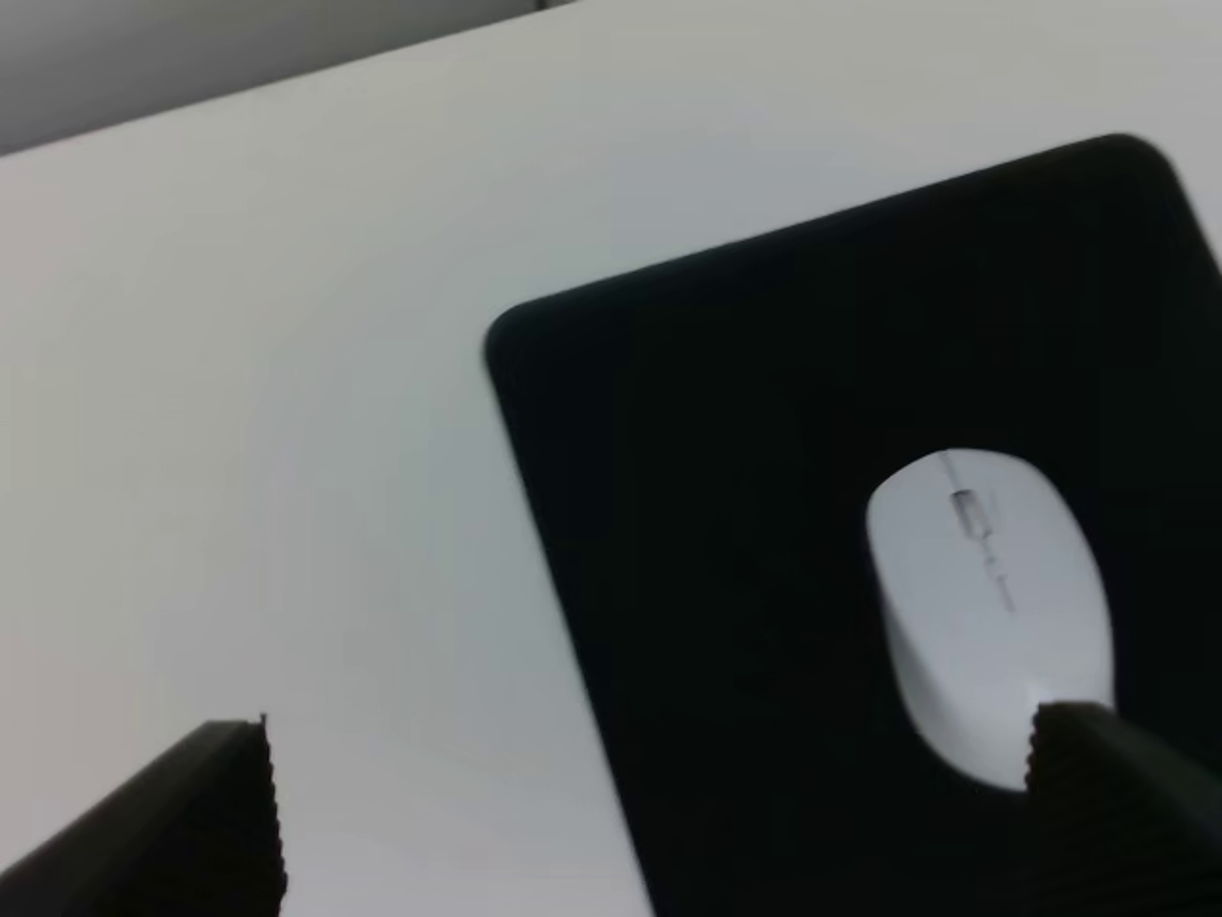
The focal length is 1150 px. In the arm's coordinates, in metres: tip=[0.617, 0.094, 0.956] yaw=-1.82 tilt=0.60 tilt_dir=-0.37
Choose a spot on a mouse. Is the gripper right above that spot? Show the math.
Mouse: at (990, 608)
Where the gripper would land: (572, 712)
Gap right in the picture ≈ 0.109 m
Gap up in the picture ≈ 0.027 m
Picture right, in the arm's axes = (cos(yaw), sin(yaw)) = (cos(-1.82), sin(-1.82)) = (-0.247, -0.969)
Picture up, in the arm's axes = (-sin(yaw), cos(yaw)) = (0.969, -0.247)
Move = gap right * picture right + gap up * picture up = 0.109 * (-0.247, -0.969) + 0.027 * (0.969, -0.247) = (-0.001, -0.112) m
New position = tip + move = (0.617, 0.094) + (-0.001, -0.112) = (0.616, -0.018) m
Length of the move = sqrt((-0.001)^2 + (-0.112)^2) = 0.112 m
Lined up (within 0.02 m)? 0.112 >= 0.02, so no
